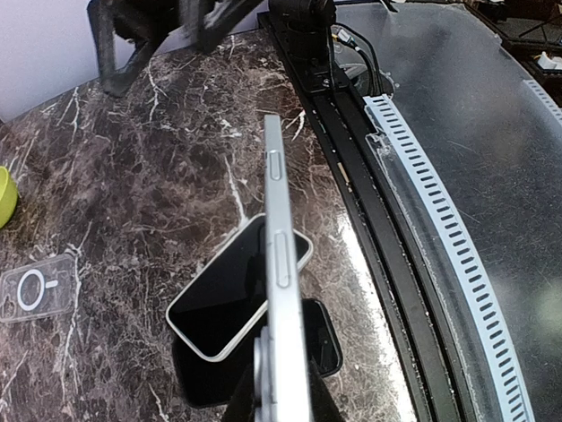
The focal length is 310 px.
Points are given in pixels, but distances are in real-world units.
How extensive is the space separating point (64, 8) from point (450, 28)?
808 millimetres

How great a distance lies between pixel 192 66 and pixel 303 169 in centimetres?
30.1

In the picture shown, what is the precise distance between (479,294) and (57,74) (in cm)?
86.9

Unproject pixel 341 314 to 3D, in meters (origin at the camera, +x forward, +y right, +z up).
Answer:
(0.278, 0.057, -0.098)

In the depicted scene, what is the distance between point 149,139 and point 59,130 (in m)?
0.221

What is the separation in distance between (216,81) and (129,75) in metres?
0.314

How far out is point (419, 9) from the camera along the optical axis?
560mm

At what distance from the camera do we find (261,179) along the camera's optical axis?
35.8 cm

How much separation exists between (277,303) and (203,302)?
0.755ft

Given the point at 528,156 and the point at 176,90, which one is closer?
the point at 528,156

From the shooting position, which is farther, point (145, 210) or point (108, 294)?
point (145, 210)

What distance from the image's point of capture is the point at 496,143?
36.1cm

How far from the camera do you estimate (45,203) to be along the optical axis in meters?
0.368

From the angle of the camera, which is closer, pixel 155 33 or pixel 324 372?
pixel 155 33

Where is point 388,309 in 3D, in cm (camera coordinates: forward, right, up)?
(27.6, 10.4, -9.5)

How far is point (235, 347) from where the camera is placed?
0.850 feet

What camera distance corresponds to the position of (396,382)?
24.2cm

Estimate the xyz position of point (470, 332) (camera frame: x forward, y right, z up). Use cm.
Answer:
(25.2, 19.1, -12.2)

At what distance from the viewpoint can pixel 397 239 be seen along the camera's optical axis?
12.40 inches

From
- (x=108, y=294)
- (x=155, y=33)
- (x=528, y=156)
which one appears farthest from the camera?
(x=528, y=156)

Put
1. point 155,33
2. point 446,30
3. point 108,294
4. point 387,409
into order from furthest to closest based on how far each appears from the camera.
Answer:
1. point 446,30
2. point 108,294
3. point 387,409
4. point 155,33

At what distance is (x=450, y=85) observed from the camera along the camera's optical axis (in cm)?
42.3

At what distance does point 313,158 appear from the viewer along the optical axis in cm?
36.7
